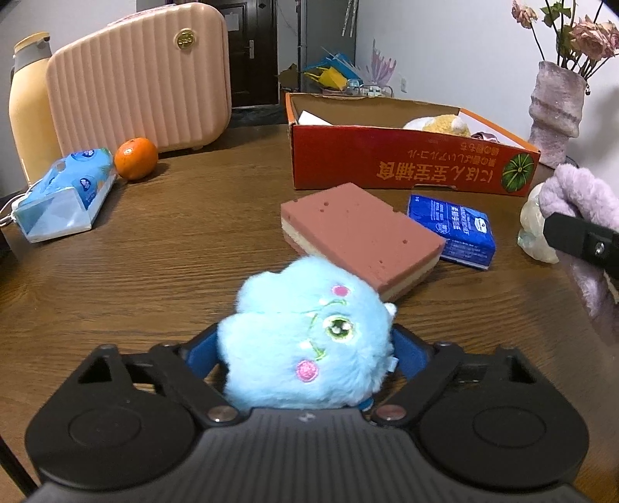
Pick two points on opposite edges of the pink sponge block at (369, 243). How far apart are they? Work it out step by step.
Real size ≈ 10.8 cm
Opposite edges: (294, 200), (425, 276)
Size in pixels = √((425 - 294)² + (276 - 200)²) = 151 px
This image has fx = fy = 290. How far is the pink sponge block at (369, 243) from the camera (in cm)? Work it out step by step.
Distance from the camera = focal length × real size / size in pixels = 290 × 10.8 / 151 = 20.7 cm
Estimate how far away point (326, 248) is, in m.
0.176
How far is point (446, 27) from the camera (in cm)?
95.3
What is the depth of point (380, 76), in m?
1.862
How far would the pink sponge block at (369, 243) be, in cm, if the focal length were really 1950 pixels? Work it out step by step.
Distance from the camera = focal length × real size / size in pixels = 1950 × 10.8 / 151 = 139.5 cm
